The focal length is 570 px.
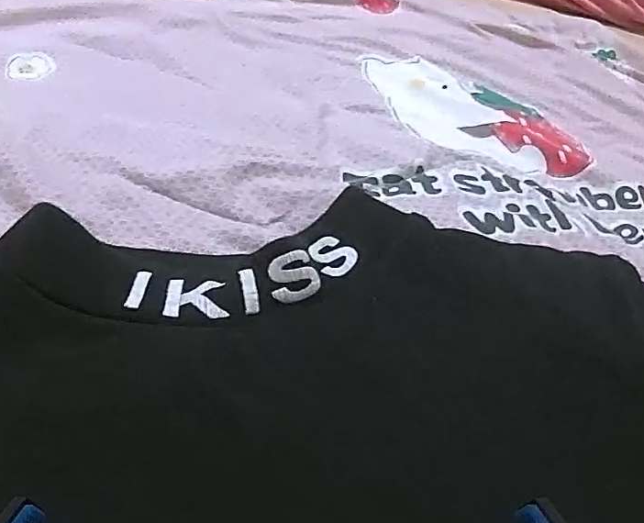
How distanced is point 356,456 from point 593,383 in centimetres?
9.5

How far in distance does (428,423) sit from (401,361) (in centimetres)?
2.6

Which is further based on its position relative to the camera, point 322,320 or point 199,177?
point 199,177

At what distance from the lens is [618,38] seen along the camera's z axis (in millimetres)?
582

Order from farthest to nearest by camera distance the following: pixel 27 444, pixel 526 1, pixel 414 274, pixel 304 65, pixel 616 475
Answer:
pixel 526 1
pixel 304 65
pixel 414 274
pixel 616 475
pixel 27 444

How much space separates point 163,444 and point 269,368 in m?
0.044

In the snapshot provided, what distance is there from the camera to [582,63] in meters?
0.513

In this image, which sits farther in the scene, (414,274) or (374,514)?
(414,274)

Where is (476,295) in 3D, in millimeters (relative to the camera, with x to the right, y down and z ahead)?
(60, 12, 214)

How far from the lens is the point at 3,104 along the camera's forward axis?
282 millimetres

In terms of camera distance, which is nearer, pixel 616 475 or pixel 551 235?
pixel 616 475

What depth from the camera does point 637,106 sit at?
46.7cm

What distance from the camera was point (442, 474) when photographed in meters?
0.153

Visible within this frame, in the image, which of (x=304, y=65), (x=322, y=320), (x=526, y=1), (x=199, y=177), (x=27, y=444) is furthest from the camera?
(x=526, y=1)

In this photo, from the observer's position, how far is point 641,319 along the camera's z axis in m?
0.217

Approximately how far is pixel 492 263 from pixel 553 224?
7.6 cm

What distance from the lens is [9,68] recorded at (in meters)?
0.319

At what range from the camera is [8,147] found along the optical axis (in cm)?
24.8

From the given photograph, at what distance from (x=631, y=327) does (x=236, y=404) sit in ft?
0.541

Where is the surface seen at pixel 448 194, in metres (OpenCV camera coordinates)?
(0.065, -0.035, 0.288)

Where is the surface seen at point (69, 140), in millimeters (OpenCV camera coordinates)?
(-127, -66, 267)

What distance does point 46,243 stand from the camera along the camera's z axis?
189mm

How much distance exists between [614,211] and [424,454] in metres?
0.225
